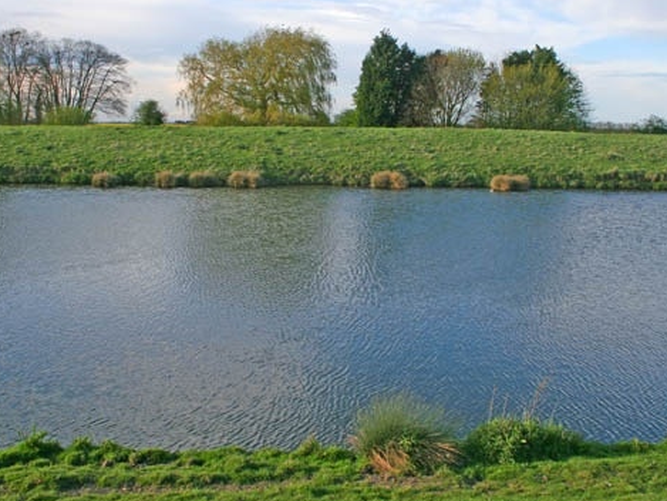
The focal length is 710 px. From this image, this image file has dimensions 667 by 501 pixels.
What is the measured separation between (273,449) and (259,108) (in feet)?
144

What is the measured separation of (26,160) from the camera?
33.4 metres

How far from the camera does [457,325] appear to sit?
1166 centimetres

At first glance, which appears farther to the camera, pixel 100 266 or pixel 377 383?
pixel 100 266

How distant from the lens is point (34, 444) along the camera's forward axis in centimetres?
698

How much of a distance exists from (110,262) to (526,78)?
145 feet

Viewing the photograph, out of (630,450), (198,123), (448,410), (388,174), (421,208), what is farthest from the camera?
(198,123)

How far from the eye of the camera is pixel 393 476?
6.44 metres

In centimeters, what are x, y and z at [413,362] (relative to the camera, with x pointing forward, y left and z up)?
(996, -111, -156)

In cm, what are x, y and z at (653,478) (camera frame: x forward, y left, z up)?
(620, -277, -198)

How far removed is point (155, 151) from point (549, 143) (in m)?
21.6

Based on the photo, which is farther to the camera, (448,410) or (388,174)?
(388,174)

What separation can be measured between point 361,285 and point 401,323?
8.75ft

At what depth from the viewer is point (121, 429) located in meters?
7.81

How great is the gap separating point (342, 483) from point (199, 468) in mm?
1328

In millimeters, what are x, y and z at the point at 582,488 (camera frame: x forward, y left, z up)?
(6007, -2089, -1998)

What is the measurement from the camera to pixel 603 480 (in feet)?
20.3

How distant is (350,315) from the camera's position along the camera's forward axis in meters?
12.2

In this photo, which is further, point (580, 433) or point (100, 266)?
point (100, 266)

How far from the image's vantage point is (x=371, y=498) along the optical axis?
5.91 metres

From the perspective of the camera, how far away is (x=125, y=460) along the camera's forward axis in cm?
681

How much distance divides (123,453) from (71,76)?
58.2 meters

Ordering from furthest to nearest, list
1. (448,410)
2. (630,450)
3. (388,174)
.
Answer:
(388,174), (448,410), (630,450)
